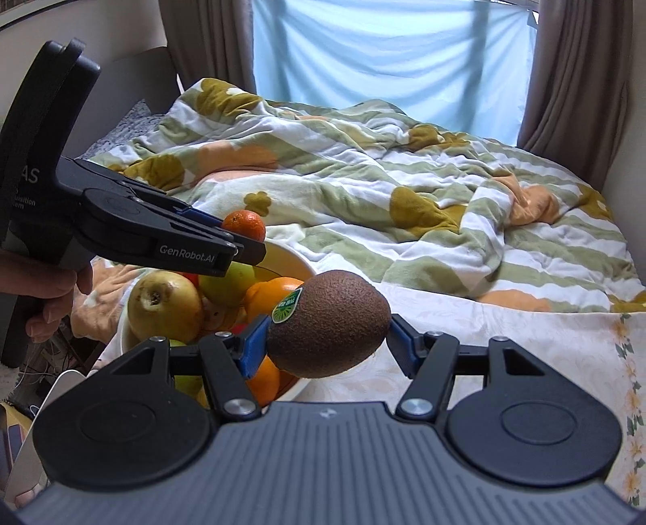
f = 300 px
The pale bed sheet at (505, 323) — depth in centimeters? Answer: The picture puts the pale bed sheet at (505, 323) at a depth of 25.8 centimetres.
Give an estimate of the distance between the spot at (437, 353) and the pale bed sheet at (505, 323). Measure in centimeters. Answer: The spot at (437, 353) and the pale bed sheet at (505, 323) are 23.4 centimetres apart.
Okay, how far behind the kiwi at (329, 324) does the spot at (355, 77) sit in centimeters? Answer: Relative to the camera, the spot at (355, 77) is deeper than the kiwi at (329, 324) by 110.6 centimetres.
Checking: how far is the kiwi at (329, 324) from the spot at (194, 135) in centimeters? Answer: The real-world distance between the kiwi at (329, 324) and the spot at (194, 135) is approximately 96.2 centimetres.
